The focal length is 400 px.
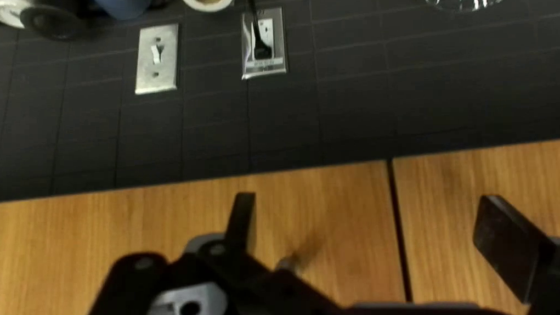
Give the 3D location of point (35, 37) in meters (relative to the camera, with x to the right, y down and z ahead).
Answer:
(-0.412, -0.203, 0.696)

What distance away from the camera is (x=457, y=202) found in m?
0.192

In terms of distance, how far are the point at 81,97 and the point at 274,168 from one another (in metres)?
0.332

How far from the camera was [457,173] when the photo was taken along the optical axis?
19.6 centimetres

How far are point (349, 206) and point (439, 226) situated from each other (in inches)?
1.73

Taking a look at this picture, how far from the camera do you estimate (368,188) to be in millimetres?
205

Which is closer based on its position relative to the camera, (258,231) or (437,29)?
(258,231)

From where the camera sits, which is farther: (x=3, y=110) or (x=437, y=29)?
(x=3, y=110)

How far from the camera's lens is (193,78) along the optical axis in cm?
61.0

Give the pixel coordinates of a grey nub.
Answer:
(287, 263)

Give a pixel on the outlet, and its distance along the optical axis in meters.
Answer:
(265, 39), 0.604 meters

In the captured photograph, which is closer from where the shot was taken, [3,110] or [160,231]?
[160,231]

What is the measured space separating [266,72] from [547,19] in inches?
15.38

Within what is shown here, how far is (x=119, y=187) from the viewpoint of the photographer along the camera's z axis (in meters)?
0.570

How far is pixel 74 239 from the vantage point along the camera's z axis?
0.741ft

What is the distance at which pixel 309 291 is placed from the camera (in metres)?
0.089

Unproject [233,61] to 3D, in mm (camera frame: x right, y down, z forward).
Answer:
(-69, -143, 608)

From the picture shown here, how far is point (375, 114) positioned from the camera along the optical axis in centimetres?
54.1

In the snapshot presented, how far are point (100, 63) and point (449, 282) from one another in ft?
2.061
